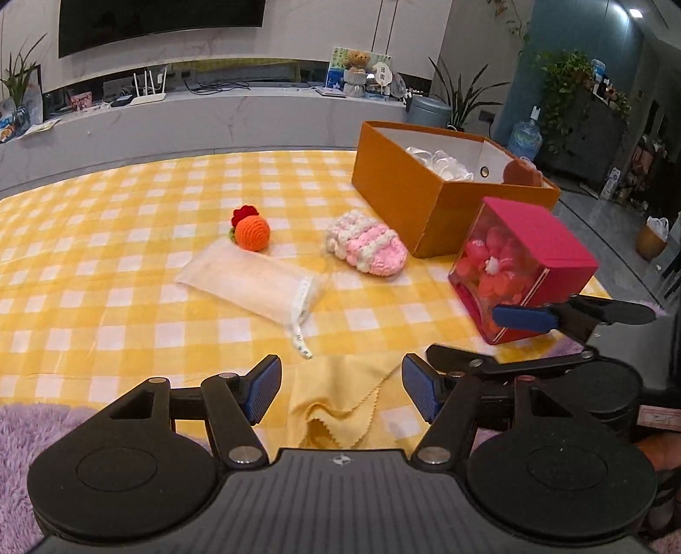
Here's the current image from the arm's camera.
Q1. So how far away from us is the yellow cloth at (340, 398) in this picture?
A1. 9.4 inches

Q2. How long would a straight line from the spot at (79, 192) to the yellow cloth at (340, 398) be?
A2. 21.6 inches

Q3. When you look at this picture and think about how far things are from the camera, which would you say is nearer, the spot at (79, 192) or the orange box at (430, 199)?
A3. the orange box at (430, 199)

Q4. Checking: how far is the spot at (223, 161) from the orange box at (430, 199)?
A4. 15.1 inches

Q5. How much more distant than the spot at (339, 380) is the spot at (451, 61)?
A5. 58.2 inches

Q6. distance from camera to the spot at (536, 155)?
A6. 84.2 inches

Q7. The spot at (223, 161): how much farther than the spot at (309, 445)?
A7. 12.9 inches

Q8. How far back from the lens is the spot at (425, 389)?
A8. 4.2 inches

